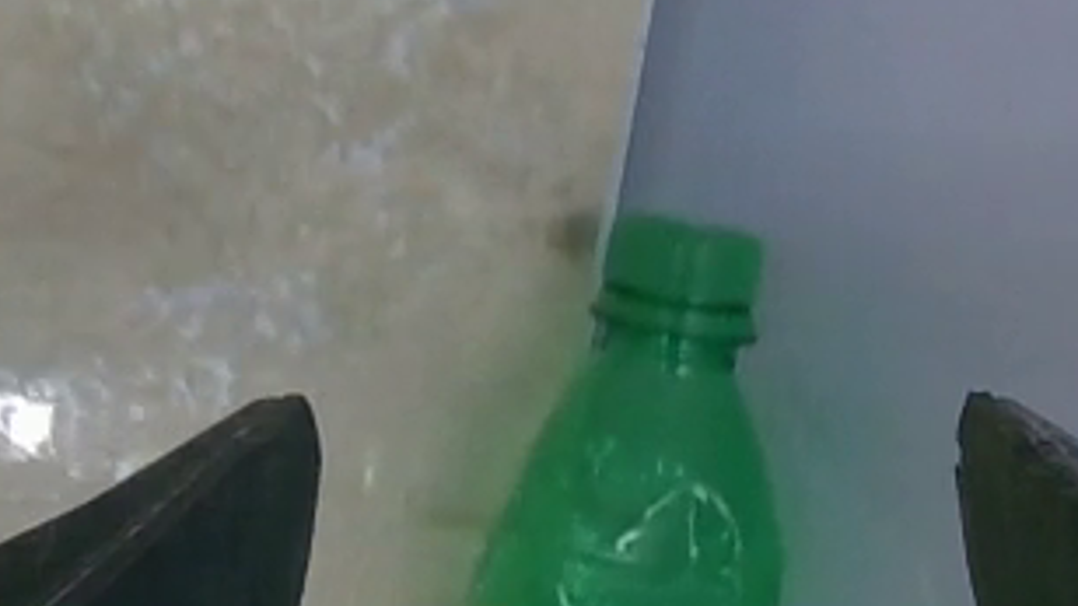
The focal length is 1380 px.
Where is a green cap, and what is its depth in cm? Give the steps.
Location: (670, 271)
Edge pixels: (607, 262), (759, 288)
Apparent size = sqrt((759 - 607)^2 + (288 - 262)^2) = 154 px
Physical size: about 2.9 cm
Distance from the camera = focal length * physical size / apparent size = 1380 * 2.9 / 154 = 26.0 cm
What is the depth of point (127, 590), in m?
0.10
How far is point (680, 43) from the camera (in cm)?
29.7
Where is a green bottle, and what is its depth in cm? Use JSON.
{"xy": [631, 569], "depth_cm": 25.0}
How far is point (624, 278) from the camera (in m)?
0.26
